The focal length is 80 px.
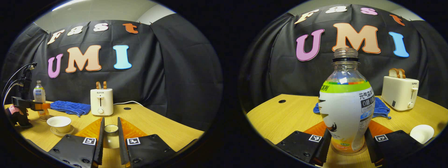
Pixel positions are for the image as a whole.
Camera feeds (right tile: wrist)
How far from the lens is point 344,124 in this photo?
68mm

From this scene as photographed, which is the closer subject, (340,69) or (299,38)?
(340,69)

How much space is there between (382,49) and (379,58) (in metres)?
0.097

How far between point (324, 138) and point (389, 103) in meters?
0.386

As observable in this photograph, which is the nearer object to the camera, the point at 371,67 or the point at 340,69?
the point at 340,69

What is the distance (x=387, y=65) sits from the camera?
0.475m

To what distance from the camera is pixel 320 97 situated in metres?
0.079

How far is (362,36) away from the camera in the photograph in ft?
1.450

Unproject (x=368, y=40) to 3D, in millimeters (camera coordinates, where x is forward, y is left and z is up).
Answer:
(445, -234, 394)

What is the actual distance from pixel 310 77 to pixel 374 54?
560 mm

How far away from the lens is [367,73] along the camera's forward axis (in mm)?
526

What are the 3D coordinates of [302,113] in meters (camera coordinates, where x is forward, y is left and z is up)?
(0.293, 0.161, -0.150)

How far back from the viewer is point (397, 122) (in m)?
0.170

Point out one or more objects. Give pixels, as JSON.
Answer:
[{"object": "bench", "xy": [288, 116]}, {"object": "coaster", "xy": [349, 153]}, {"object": "water bottle", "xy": [346, 109]}]

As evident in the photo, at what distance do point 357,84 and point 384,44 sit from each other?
0.639 metres

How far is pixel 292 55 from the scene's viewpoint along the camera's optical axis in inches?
22.77

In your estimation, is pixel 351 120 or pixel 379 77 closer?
pixel 351 120

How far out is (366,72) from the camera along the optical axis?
525 mm
